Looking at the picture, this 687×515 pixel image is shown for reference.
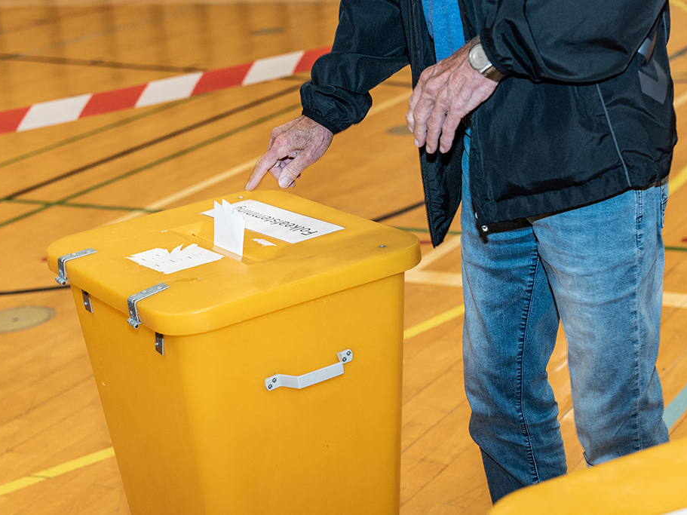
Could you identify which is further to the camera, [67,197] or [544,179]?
[67,197]

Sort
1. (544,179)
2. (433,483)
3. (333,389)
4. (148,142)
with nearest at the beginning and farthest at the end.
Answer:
(544,179), (333,389), (433,483), (148,142)

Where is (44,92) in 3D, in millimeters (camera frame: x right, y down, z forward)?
(-2069, -1141, 5834)

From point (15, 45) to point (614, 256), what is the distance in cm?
795

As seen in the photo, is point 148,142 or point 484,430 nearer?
point 484,430

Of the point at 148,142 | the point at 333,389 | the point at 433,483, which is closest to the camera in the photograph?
the point at 333,389

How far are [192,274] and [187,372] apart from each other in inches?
6.3

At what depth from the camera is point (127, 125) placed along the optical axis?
507cm

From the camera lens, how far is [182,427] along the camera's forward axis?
1.28 meters

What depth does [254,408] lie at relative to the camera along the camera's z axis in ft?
4.25

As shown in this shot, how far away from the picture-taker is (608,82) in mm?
1087

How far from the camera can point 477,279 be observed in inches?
54.2

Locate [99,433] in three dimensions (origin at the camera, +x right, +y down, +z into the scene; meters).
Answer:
(-0.61, 0.44, 2.11)

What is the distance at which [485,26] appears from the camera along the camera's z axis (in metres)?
1.05

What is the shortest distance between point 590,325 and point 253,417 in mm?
522

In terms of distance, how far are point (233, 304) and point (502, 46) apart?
509 mm

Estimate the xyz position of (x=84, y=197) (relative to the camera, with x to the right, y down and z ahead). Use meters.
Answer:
(-1.19, -0.27, 3.87)

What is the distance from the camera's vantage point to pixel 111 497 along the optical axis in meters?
1.87

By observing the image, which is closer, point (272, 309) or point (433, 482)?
point (272, 309)

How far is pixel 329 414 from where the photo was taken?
1.38 m

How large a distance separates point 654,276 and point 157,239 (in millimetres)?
811

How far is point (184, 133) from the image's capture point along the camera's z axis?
15.7 feet

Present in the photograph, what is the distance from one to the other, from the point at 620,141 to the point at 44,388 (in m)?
1.78
